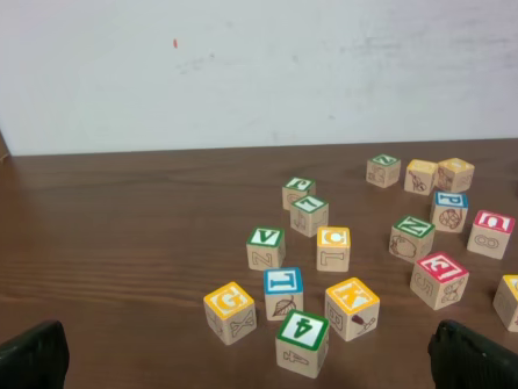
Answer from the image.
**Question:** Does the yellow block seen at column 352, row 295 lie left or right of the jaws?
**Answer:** Right

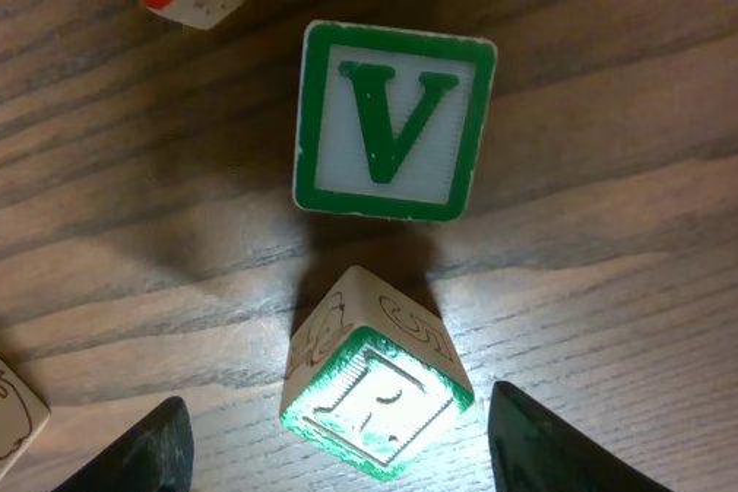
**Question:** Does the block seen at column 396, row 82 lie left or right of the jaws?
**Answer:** Right

